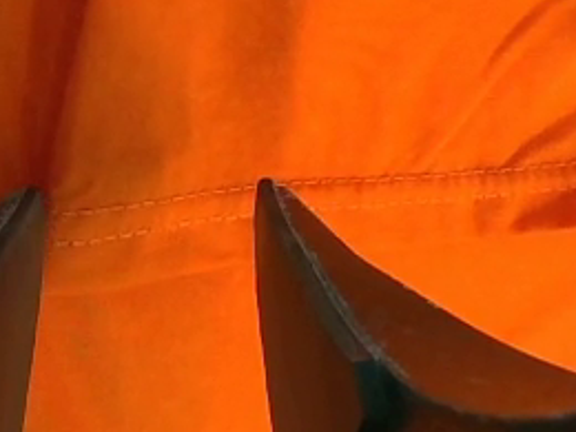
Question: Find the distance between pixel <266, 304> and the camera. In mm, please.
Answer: 140 mm

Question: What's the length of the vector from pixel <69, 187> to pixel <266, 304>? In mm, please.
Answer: 45 mm

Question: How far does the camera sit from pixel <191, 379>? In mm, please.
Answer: 201 mm

